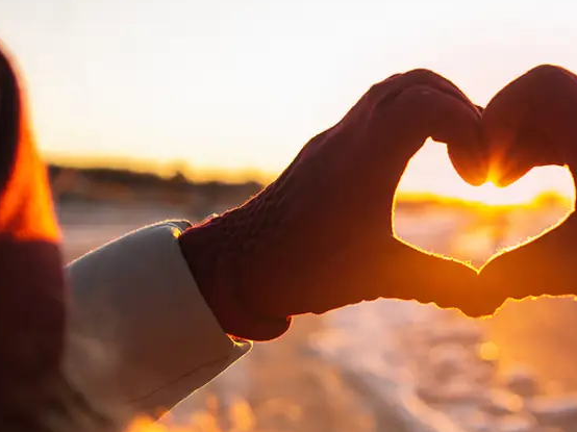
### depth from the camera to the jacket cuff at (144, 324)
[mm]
489

